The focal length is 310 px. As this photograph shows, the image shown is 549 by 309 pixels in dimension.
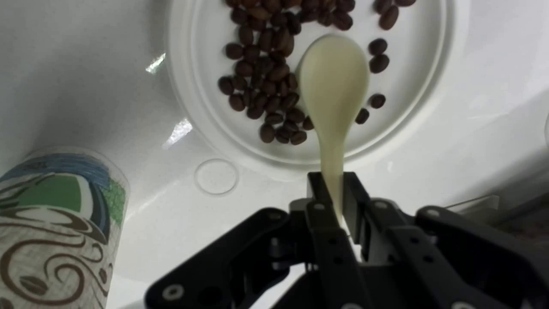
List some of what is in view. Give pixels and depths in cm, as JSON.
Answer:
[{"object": "white plate", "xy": [178, 55], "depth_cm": 15.8}, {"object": "pale cream spoon", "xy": [334, 77], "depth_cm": 17.1}]

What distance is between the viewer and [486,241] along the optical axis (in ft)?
0.34

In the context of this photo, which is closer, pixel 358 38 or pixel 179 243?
pixel 358 38

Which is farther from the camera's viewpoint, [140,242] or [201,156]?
[140,242]

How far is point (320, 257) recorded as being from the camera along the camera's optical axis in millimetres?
90

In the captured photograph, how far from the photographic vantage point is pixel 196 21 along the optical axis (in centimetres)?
14.8

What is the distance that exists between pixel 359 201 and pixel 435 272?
0.06 meters

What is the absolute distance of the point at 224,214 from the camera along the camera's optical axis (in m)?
0.22

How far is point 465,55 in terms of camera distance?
0.596 ft

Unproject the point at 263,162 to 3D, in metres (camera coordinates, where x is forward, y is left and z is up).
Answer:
(0.199, 0.008, -0.003)

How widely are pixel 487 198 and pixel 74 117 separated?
0.959ft

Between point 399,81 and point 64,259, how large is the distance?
7.34 inches

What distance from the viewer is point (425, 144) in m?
0.21

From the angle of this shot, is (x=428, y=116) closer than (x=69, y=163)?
No

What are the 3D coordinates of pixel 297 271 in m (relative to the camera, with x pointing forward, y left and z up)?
(0.264, -0.017, -0.096)

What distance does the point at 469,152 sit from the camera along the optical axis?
222mm

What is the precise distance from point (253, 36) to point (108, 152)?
0.11m

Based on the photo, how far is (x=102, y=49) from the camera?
0.15m
